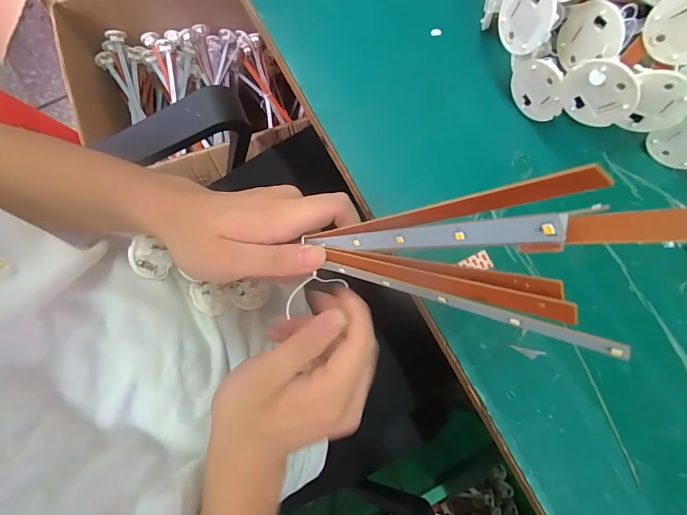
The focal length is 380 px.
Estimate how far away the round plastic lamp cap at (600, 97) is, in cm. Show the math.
Edge pixels: (561, 92), (640, 92)
Physical size ≈ 4.3 cm
Size in the image = 640 − 561 = 79 px
Distance = focal length × physical size ÷ size in the image = 380 × 4.3 ÷ 79 = 20.7 cm
